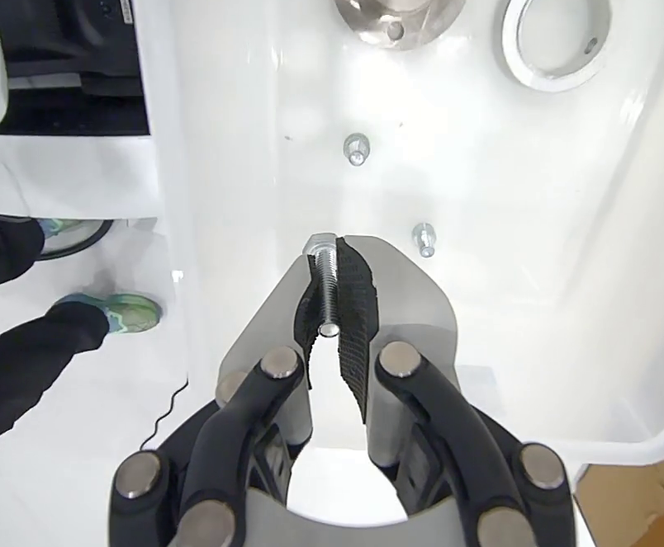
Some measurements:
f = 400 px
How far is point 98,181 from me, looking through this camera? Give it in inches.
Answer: ~21.4 in.
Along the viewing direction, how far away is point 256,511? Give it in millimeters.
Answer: ~63 mm.
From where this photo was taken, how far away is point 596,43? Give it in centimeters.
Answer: ~14.9 cm.
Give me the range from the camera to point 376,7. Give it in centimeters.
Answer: ~14.5 cm.
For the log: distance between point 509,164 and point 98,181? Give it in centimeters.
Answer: ~54.0 cm.
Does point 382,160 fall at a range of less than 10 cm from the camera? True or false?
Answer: False.
